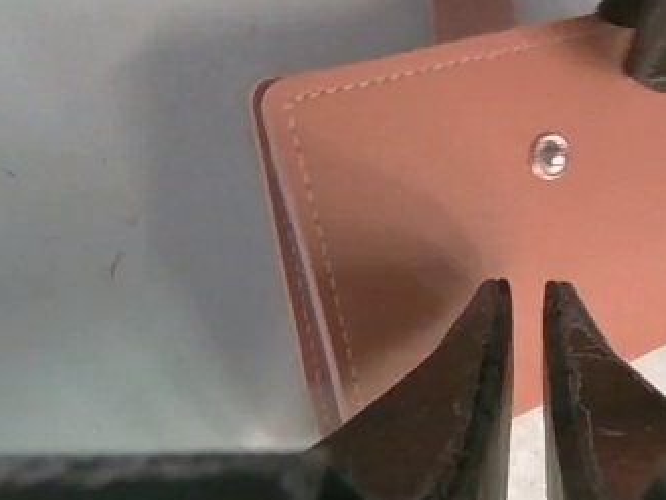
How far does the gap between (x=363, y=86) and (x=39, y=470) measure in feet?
0.38

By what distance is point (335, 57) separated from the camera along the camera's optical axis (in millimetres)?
172

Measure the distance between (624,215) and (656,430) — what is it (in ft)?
0.32

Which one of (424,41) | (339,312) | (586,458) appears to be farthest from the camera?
(424,41)

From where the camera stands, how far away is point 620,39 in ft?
0.54

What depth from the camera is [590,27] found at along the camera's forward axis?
0.16 m

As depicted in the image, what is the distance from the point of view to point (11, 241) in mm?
154

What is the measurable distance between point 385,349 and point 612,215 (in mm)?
54

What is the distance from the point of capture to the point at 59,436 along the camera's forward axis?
0.16 metres

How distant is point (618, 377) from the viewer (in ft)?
0.31

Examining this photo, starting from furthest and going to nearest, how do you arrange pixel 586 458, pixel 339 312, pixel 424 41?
pixel 424 41 > pixel 339 312 > pixel 586 458

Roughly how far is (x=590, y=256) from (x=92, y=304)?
0.296 ft

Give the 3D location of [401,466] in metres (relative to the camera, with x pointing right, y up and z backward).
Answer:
(0.006, -0.018, -0.075)

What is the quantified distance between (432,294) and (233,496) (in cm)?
12.2

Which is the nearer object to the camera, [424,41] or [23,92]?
[23,92]

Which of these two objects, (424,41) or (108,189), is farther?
(424,41)

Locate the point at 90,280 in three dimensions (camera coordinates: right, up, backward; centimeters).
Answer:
(-3.9, -0.5, -15.8)

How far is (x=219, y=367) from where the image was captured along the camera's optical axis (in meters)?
0.17

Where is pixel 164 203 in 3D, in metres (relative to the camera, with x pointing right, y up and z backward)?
(-0.028, 0.008, -0.162)

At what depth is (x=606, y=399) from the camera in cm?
8.8

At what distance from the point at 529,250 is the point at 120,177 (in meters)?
0.07

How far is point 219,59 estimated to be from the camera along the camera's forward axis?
16.5cm
